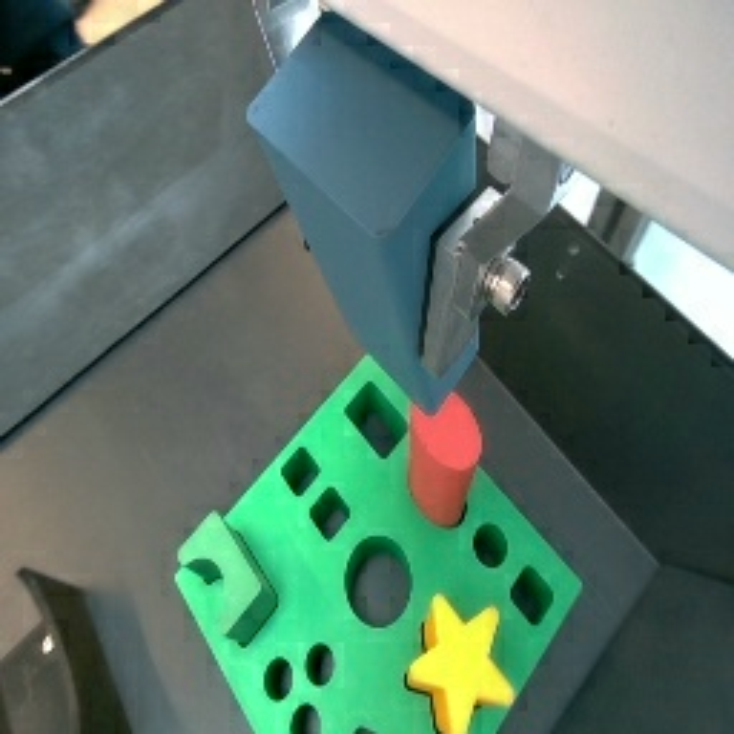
estimated 3D distance, point (202,569) to point (133,494) (metres): 0.155
farther from viewpoint point (38,703) vs point (339,686): point (38,703)
point (655,589) vs point (133,494) farther: point (133,494)
camera depth of point (202,569) (metres): 0.337
